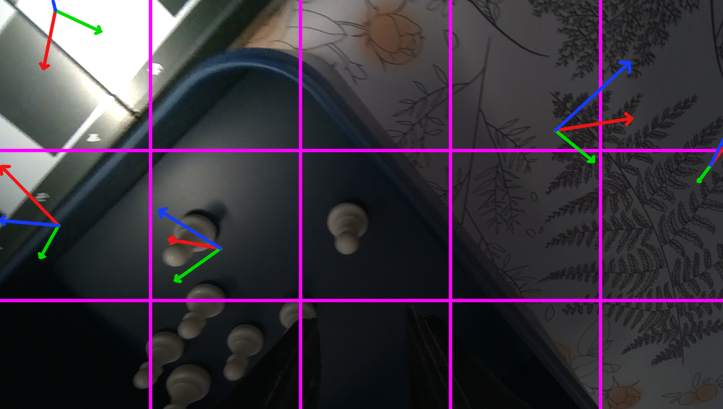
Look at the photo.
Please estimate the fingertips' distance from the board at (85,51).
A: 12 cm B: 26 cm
A
